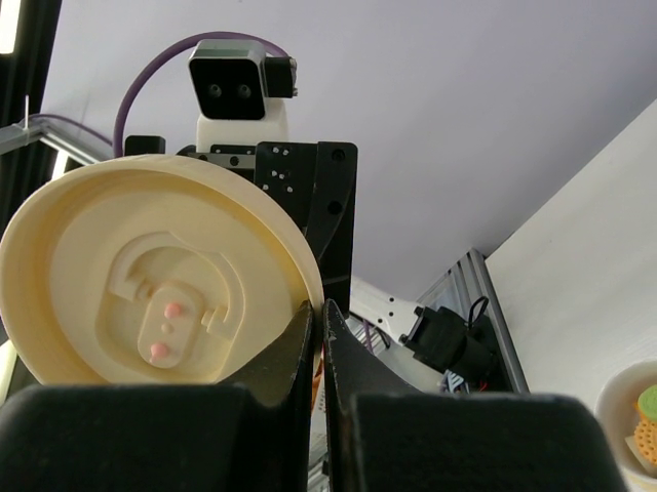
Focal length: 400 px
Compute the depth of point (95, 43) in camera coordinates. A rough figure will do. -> 74 cm
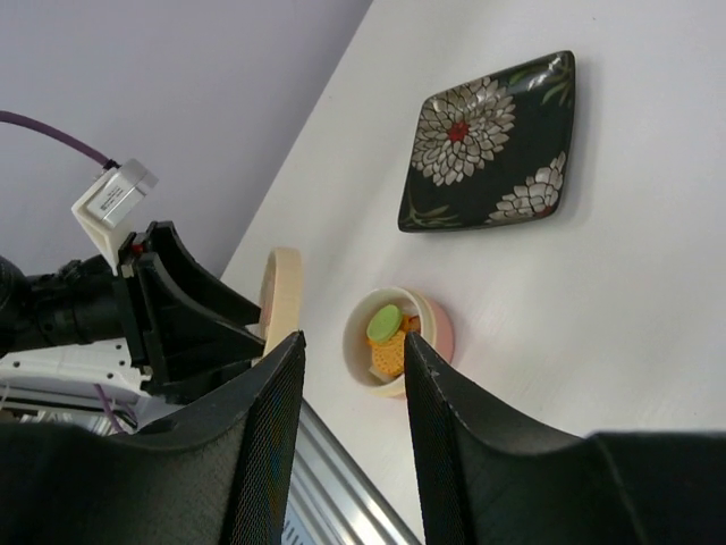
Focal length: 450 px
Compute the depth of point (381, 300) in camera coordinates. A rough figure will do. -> 49 cm
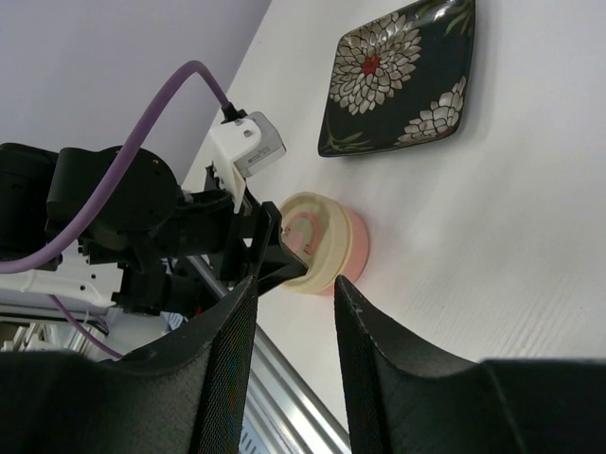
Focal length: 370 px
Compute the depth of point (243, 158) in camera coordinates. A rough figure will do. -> 28 cm
